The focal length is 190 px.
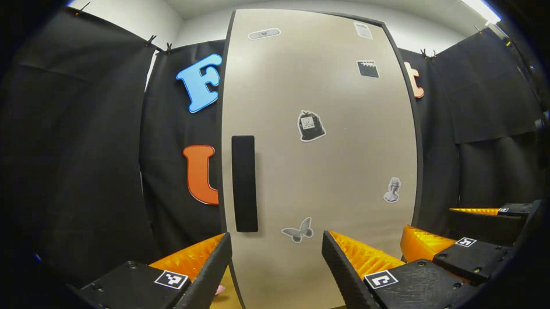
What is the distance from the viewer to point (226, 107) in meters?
0.26

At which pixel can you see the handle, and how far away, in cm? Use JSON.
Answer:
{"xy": [244, 183], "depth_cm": 23.0}

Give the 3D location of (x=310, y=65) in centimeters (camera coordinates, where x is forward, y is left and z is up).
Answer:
(26.1, -5.6, 16.3)

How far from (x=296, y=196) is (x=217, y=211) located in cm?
55.1

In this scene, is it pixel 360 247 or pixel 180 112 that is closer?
pixel 360 247

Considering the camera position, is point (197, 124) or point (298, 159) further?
point (197, 124)

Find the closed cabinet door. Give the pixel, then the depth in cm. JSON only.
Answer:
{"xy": [318, 163], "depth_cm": 25.3}

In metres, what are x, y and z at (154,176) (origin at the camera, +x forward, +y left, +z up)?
(0.719, 0.557, -0.113)

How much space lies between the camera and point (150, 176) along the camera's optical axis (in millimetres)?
719

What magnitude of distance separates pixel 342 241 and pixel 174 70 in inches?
42.62

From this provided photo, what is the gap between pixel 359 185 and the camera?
9.92 inches

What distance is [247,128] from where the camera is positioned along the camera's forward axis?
0.839ft

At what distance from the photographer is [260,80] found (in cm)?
26.0

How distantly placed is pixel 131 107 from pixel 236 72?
74.3 centimetres

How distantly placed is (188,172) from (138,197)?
297mm

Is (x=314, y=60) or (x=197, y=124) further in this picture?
(x=197, y=124)

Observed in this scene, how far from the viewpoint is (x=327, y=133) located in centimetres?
25.5

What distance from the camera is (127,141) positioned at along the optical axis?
640 millimetres

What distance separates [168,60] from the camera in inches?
31.84
